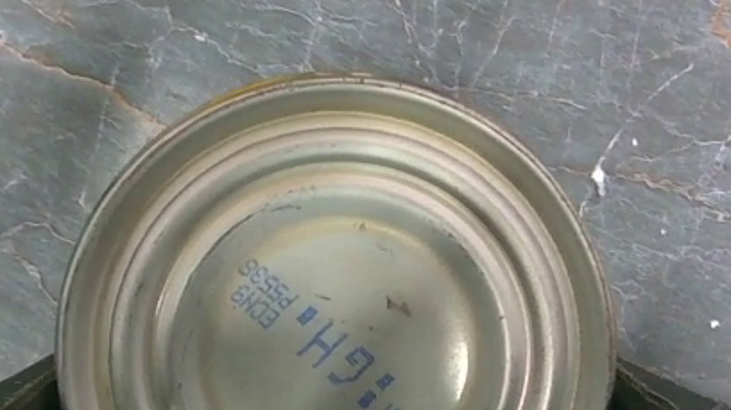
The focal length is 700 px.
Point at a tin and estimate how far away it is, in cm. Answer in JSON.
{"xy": [335, 319], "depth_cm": 10.4}
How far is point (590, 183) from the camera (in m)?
0.215
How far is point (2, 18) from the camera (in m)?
0.203
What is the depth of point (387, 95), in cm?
10.4
